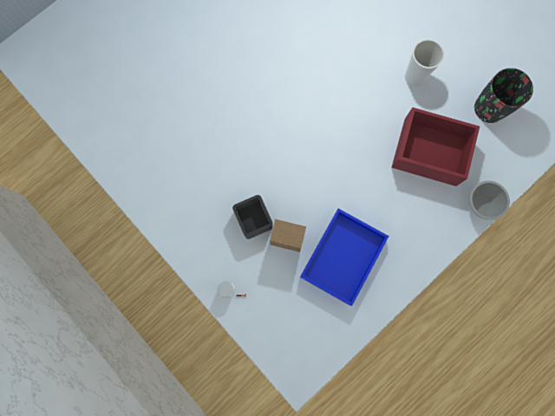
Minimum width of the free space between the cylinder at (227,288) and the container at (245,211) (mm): 101
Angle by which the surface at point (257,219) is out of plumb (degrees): 90
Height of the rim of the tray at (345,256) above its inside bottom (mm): 26
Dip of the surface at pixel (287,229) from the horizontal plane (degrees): 0
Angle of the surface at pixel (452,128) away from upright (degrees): 0
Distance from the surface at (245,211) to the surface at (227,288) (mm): 173
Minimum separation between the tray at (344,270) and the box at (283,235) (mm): 26
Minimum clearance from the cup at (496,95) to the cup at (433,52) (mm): 109
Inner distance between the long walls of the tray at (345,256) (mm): 112
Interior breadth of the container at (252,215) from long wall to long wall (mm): 54
